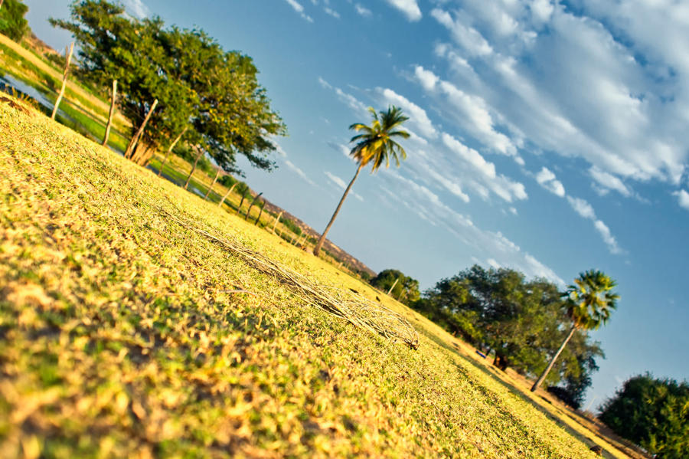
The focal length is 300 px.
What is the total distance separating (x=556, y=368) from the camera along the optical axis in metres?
29.7

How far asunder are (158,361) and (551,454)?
7.71 metres

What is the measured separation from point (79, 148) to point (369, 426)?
986 centimetres

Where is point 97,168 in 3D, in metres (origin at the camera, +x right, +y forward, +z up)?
(-5.82, 7.12, 1.44)

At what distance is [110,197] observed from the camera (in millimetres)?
5355

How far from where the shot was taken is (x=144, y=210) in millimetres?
5699

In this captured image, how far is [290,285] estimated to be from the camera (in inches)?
244

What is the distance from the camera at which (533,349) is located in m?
26.5

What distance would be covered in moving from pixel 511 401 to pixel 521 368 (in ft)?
73.0

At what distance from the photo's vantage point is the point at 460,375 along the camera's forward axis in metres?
8.52

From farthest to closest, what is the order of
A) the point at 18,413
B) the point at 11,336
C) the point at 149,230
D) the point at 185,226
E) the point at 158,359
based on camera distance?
the point at 185,226, the point at 149,230, the point at 158,359, the point at 11,336, the point at 18,413

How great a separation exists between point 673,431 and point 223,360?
32.8 metres

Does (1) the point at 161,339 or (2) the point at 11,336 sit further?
(1) the point at 161,339

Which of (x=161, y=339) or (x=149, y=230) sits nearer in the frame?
(x=161, y=339)

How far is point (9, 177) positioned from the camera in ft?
12.9

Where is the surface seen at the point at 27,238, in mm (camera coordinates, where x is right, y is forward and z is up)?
(-2819, 2689, -82)

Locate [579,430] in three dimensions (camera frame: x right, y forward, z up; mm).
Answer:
(13105, 16812, -11166)

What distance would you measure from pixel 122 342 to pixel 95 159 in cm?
825

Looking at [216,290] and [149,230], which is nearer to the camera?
[216,290]

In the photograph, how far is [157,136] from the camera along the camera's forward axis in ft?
53.1

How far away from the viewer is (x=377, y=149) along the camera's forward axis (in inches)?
875

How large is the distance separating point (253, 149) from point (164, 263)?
19.1 meters

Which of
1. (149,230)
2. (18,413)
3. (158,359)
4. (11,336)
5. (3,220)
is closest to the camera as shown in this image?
(18,413)
